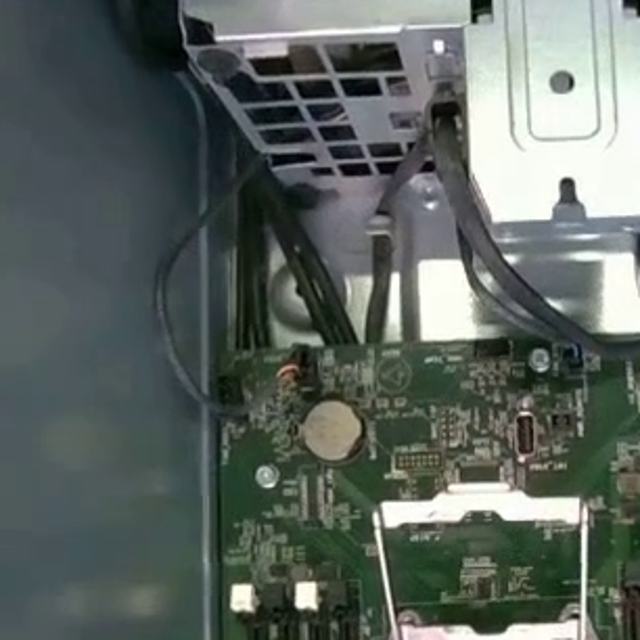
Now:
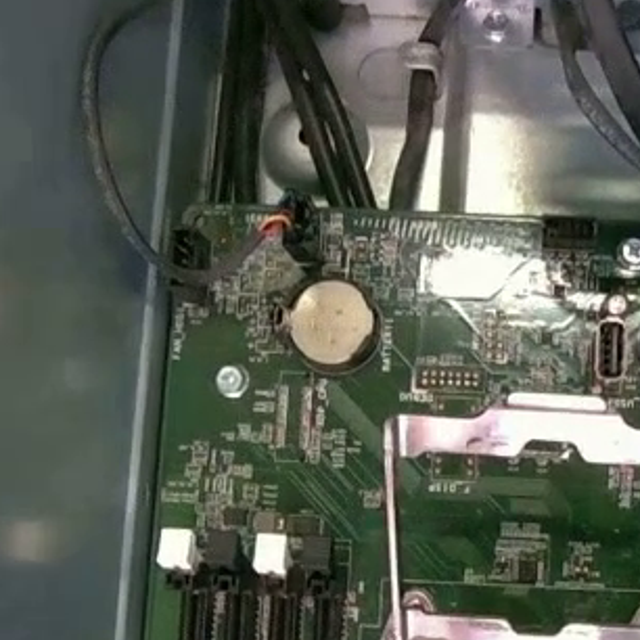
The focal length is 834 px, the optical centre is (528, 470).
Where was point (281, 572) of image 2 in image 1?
[314, 607]
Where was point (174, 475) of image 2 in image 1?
[232, 545]
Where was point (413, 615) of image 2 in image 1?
[406, 628]
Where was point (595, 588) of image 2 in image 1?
[532, 598]
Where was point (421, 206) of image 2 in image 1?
[388, 332]
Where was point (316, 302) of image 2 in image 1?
[320, 417]
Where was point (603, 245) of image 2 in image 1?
[518, 356]
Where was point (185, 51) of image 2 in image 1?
[211, 244]
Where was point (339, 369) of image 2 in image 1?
[340, 461]
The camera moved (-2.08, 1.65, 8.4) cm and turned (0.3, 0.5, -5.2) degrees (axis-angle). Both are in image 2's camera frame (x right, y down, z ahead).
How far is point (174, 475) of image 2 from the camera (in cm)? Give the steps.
In image 1: (232, 545)
Lens distortion: small
With the camera's turn undone = (232, 545) rotated by (-0.3, -0.5, 5.2) degrees = (218, 522)
Disparity in y = 522 - 475 = 47 px
Pixels from centre = 522 - 470 = 52 px
Depth = (focal length * move down - pixels from centre * move ahead) / disparity = (834 * 1.65 - 52 * 8.4) / 47 = (1376.1 - 436.8) / 47 = 939.3 / 47 = 20.0 cm
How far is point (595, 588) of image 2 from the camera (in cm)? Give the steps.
In image 1: (532, 598)
Lens distortion: small
With the camera's turn undone = (532, 598) rotated by (-0.3, -0.5, 5.2) degrees = (513, 602)
Disparity in x = 513 - 595 = -82 px
Pixels from centre = 513 - 528 = -15 px
Depth = (focal length * move right - pixels from centre * move ahead) / disparity = (834 * (-2.08) - (-15) * 8.4) / (-82) = (-1734.72 - (-126)) / (-82) = -1608.72 / (-82) = 19.6 cm
